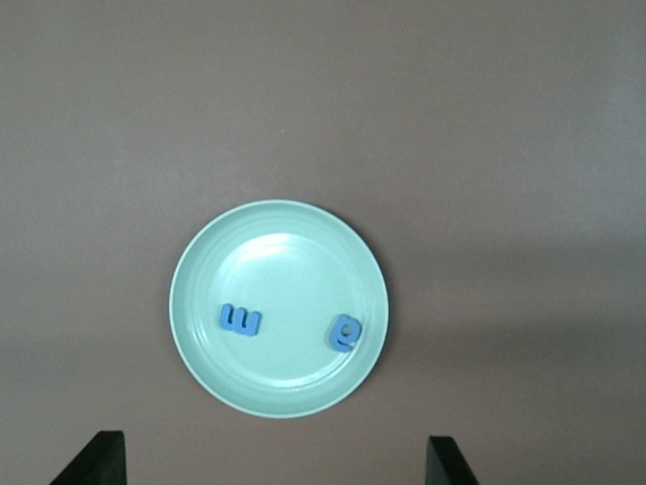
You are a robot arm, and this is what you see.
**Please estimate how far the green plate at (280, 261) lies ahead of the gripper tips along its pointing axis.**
Roughly 31.8 centimeters.

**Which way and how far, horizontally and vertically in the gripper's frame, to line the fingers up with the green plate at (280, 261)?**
Left: 1.7 centimeters; up: 4.0 centimeters.

